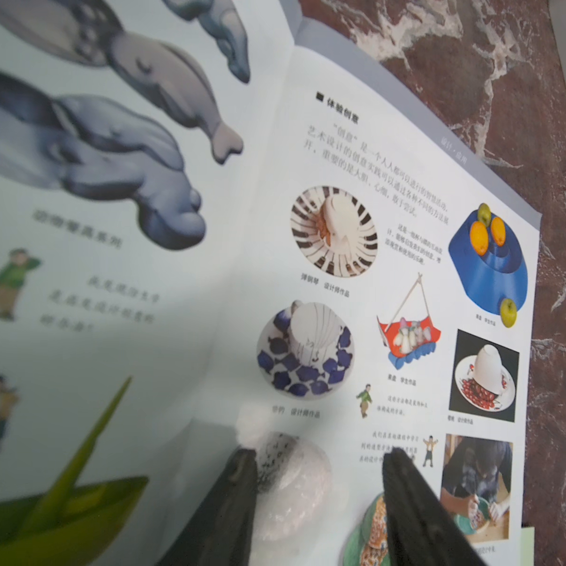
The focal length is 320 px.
> Would shifting the pale green sticky note at (528, 529) to the left, in the camera's view, reduce its clearance from the booklet at (201, 250)?
yes
> If x runs from the photo's left edge rightward, is the booklet at (201, 250)'s x minus the pale green sticky note at (528, 529)'s x positive?
no
> In a coordinate system for this image where y increases upward, would the booklet at (201, 250) get a higher y value than the pale green sticky note at (528, 529)?
yes
